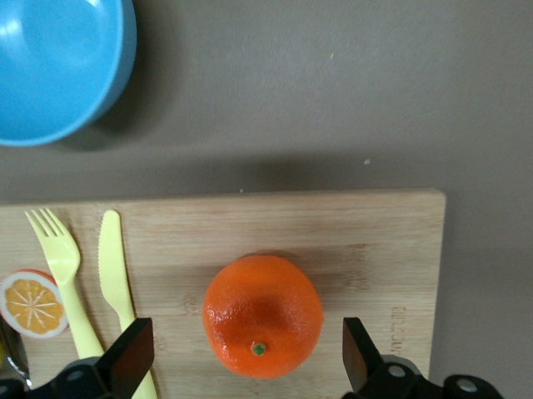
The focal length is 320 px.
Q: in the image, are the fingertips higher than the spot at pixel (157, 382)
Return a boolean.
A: True.
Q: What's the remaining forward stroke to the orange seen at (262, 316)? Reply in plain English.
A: Around 0.7 in forward.
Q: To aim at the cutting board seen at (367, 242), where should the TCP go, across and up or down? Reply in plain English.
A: That's 3.1 in to the right and 1.2 in up.
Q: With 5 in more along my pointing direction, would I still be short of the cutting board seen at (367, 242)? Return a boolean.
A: False
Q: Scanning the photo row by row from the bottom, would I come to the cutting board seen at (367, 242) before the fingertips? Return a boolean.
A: False.
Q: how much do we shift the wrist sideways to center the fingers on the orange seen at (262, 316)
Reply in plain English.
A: Should be 0.3 in to the right.
